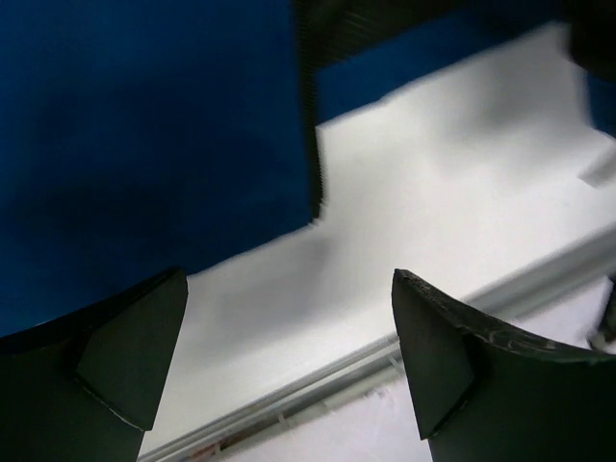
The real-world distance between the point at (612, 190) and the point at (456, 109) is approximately 16.0 cm.
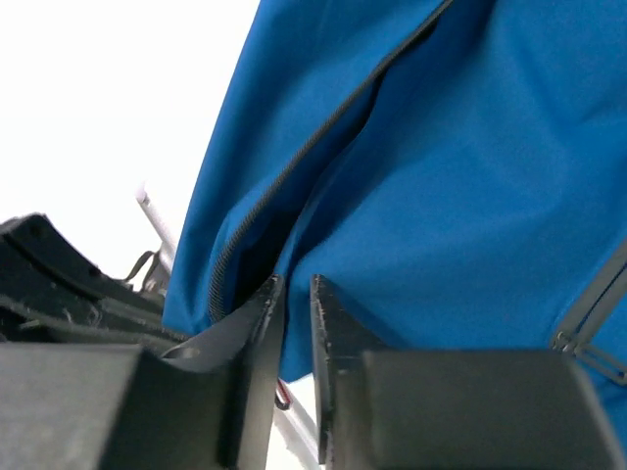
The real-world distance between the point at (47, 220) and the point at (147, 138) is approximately 55.9 cm.
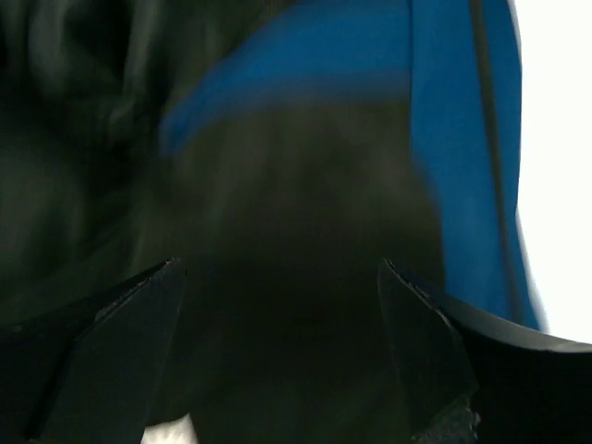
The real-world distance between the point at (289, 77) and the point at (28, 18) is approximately 17.6 cm.
